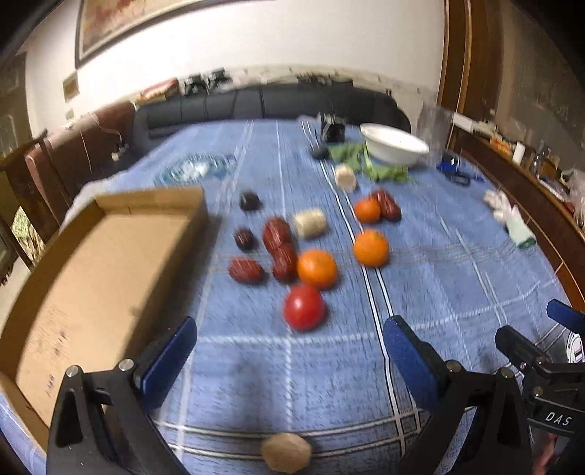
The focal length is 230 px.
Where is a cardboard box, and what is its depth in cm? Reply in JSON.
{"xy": [119, 239], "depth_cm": 21.8}
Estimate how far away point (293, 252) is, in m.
0.19
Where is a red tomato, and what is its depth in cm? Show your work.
Pixel: (303, 312)
Edge pixels: (295, 329), (313, 287)
Span in the image = sqrt((313 - 295)^2 + (329 - 287)^2) = 46 px
True span ≈ 3.2 cm
Depth = focal length * true span / span in the image = 230 * 3.2 / 46 = 16.0 cm
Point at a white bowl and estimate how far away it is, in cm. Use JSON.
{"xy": [388, 144], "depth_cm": 33.9}
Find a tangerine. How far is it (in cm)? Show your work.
Pixel: (315, 264)
Edge pixels: (297, 268), (337, 268)
Span in the image = 337 - 297 = 40 px
True span ≈ 3.2 cm
Depth = focal length * true span / span in the image = 230 * 3.2 / 40 = 18.4 cm
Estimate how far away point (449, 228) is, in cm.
25.0
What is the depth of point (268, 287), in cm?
18.6
